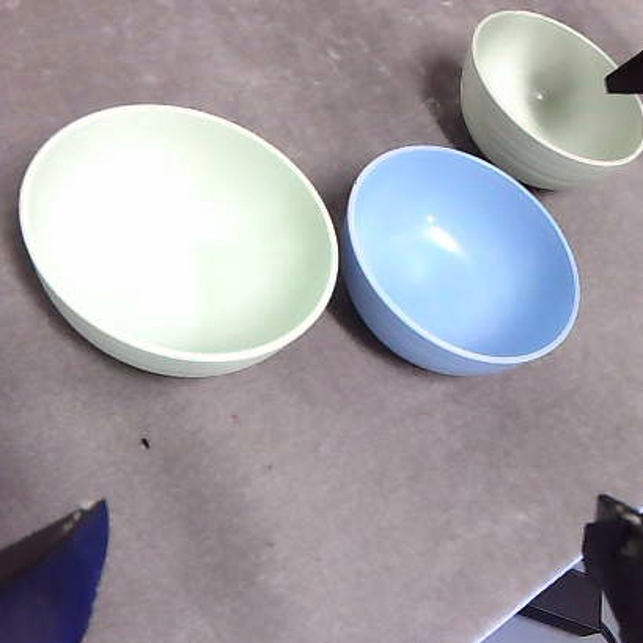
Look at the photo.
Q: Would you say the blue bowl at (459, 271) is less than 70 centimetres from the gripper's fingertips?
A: Yep
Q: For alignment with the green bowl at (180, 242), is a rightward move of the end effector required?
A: Nope
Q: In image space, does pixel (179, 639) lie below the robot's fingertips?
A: Yep
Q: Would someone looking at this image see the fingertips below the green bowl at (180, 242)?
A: Yep
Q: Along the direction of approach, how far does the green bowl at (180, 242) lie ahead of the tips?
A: 10.0 inches
